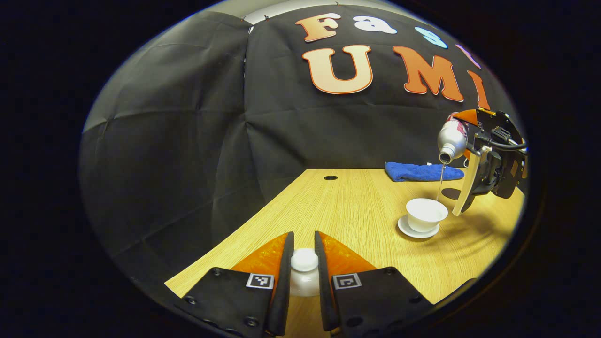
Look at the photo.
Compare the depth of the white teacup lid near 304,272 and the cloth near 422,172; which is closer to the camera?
Going with the white teacup lid.
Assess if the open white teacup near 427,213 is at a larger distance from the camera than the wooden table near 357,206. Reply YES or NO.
NO
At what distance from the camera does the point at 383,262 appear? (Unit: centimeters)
Somewhere near 16.3 centimeters.
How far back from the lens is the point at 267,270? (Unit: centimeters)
Maybe 7.2 centimeters.
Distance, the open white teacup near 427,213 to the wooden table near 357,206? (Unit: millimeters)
About 200 millimeters apart.
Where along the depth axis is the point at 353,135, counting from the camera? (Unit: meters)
Close to 0.621 meters.
